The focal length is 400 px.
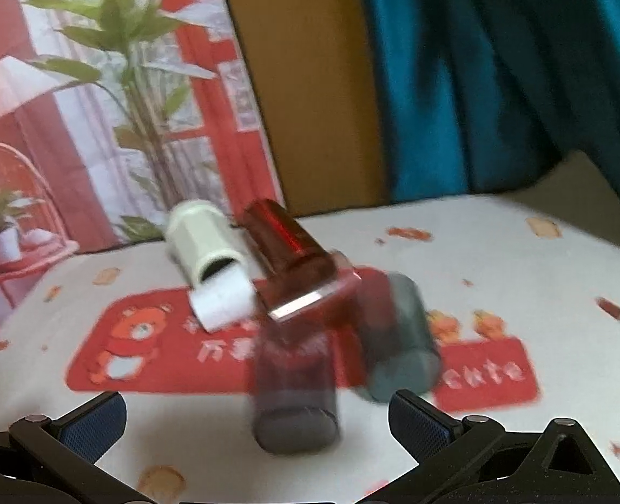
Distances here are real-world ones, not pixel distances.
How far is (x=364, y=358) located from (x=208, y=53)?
64.2cm

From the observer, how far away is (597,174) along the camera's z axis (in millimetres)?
453

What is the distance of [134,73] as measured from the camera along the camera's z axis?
67.7 cm

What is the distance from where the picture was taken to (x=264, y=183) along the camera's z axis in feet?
2.726

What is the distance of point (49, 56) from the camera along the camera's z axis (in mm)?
615

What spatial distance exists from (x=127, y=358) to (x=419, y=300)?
31.8 centimetres

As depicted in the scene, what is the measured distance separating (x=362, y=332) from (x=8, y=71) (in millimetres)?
847

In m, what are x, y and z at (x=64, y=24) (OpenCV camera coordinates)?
(-0.456, -0.467, 0.589)

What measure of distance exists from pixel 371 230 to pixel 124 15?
0.603 m

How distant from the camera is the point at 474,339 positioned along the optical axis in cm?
34.7

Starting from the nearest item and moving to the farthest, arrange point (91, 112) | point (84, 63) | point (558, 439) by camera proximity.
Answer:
1. point (558, 439)
2. point (84, 63)
3. point (91, 112)

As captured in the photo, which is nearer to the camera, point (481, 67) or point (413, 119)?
point (481, 67)

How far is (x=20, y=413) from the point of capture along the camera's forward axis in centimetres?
35.2

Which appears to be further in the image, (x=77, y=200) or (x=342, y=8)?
(x=77, y=200)

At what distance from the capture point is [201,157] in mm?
783

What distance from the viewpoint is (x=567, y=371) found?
289mm

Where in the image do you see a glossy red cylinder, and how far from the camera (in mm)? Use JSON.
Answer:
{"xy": [288, 255], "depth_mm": 438}

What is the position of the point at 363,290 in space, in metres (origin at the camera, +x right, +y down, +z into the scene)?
(0.047, 0.033, 0.348)
